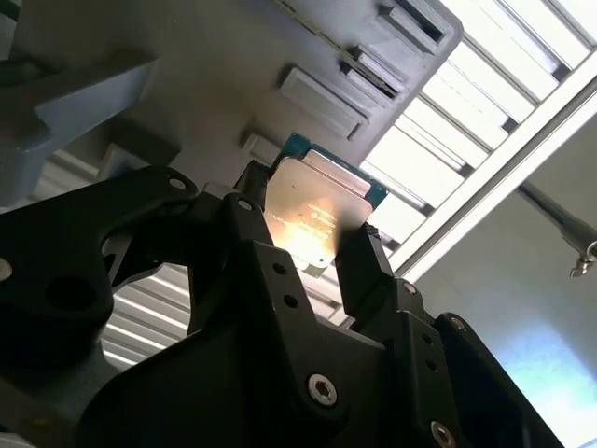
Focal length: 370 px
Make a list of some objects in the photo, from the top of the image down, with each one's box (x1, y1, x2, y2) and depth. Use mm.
- gray plastic bracket: [0, 52, 153, 206], 115 mm
- metal rod: [519, 182, 597, 277], 417 mm

